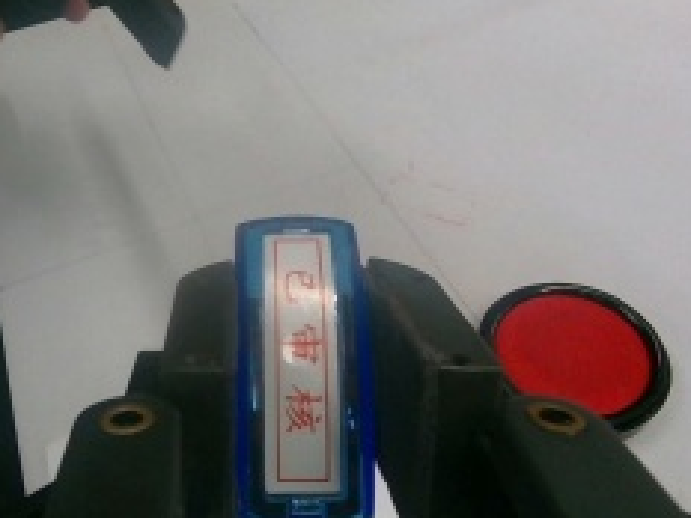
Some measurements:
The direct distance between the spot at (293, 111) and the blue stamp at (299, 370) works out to 0.318 m.
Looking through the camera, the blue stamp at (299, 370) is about 0.087 m away.
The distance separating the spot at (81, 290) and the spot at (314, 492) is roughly 0.252 m.
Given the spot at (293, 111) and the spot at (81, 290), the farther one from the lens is the spot at (293, 111).
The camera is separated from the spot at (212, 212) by 0.335 m.
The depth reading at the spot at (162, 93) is 0.402 m.
